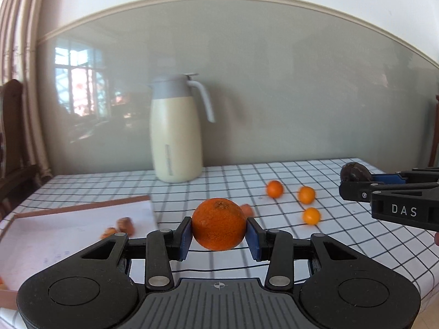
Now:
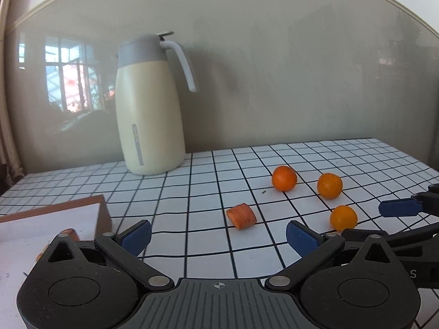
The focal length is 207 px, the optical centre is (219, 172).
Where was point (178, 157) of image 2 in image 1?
[198, 170]
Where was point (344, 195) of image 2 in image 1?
[317, 202]
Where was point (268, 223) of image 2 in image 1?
[262, 217]
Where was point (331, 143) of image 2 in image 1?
[318, 162]
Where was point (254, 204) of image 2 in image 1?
[253, 205]
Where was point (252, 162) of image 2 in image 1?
[253, 176]
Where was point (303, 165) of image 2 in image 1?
[291, 180]
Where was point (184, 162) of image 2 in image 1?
[201, 174]
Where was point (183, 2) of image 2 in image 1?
[203, 41]
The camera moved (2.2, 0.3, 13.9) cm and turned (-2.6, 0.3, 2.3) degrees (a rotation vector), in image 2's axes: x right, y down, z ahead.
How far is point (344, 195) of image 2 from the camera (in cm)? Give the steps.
Match in image 1: (317, 202)
Lens distortion: too large to triangulate
Estimated depth ≈ 27.4 cm
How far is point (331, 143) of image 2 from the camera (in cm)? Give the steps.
Match in image 1: (318, 162)
Lens distortion: too large to triangulate
Estimated depth ≈ 49.3 cm
